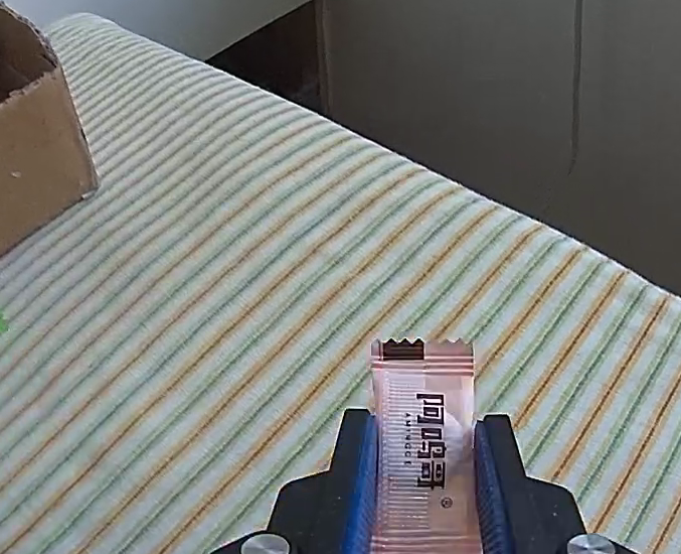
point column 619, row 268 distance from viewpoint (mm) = 215
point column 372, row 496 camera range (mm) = 107
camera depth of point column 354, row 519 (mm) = 88
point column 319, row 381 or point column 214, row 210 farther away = point column 214, row 210
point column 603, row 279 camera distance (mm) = 212
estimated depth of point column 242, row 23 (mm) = 586
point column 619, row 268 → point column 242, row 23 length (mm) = 493
